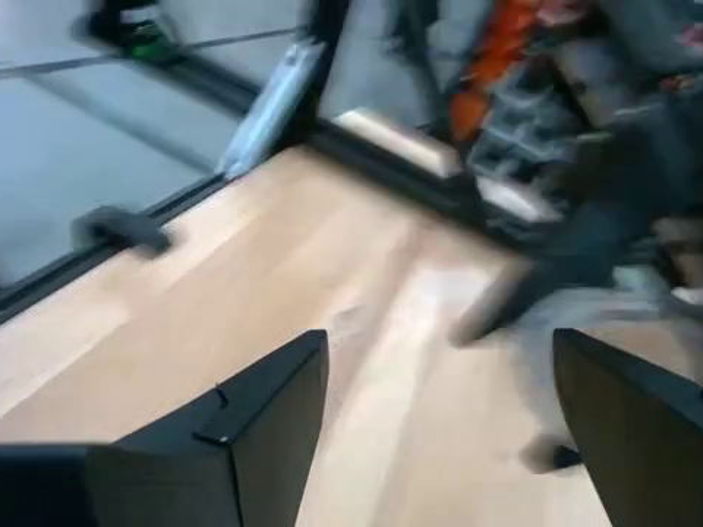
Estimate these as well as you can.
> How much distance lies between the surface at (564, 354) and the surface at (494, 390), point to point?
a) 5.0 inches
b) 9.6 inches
b
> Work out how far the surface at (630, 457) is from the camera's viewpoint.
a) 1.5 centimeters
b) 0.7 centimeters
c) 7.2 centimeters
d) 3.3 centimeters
c
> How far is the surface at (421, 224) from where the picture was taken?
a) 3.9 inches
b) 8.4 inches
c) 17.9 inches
c
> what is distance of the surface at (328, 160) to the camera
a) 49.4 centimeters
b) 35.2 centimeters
a
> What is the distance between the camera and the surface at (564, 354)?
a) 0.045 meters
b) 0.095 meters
b
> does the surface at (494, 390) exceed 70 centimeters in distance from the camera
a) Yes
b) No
b
